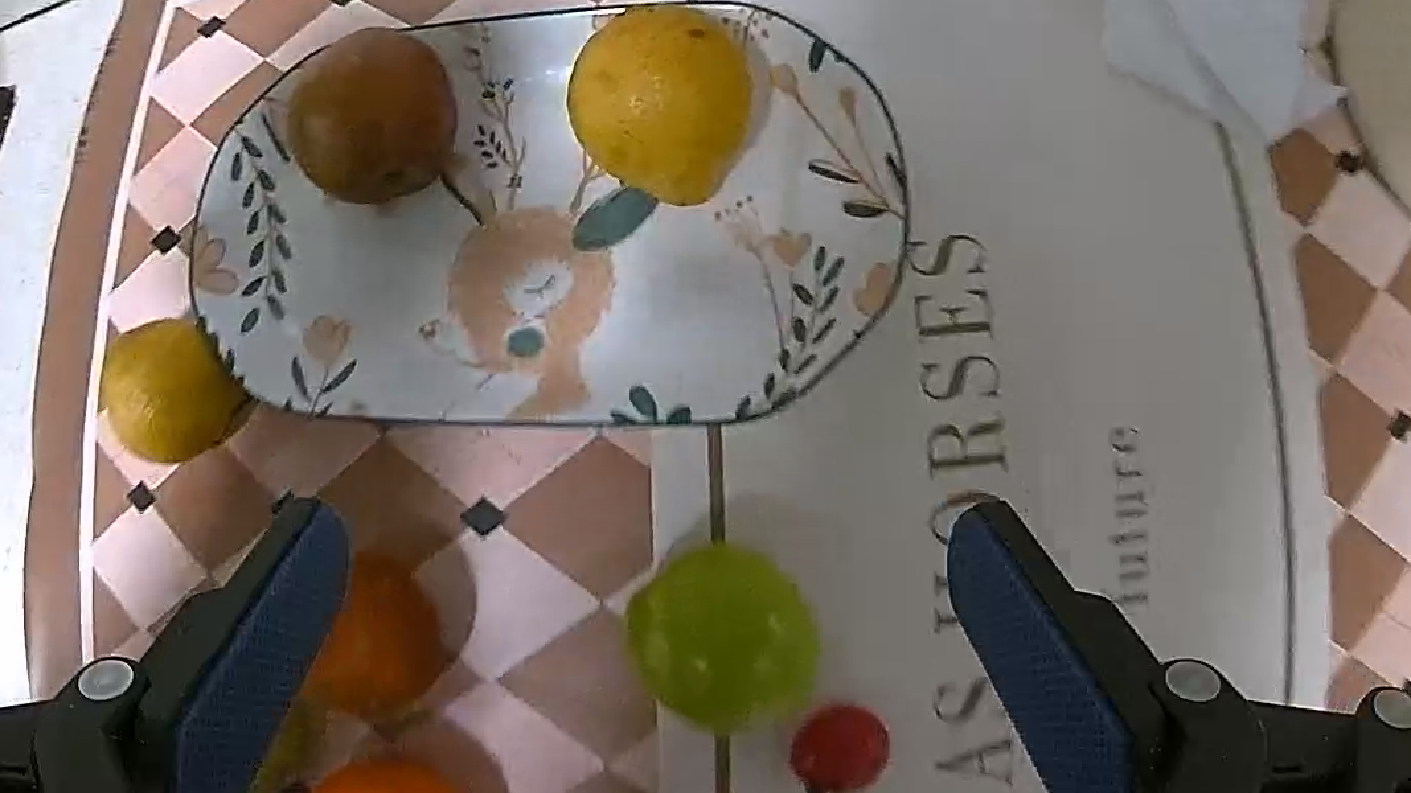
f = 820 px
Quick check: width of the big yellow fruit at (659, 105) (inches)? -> 2.5in
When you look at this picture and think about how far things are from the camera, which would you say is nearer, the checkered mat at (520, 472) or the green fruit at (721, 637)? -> the green fruit
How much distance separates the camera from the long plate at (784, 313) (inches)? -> 10.9in
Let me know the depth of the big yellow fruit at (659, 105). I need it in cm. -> 25.7cm
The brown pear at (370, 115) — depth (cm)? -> 26.6cm
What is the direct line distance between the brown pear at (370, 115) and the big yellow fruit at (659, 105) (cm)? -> 9.9cm
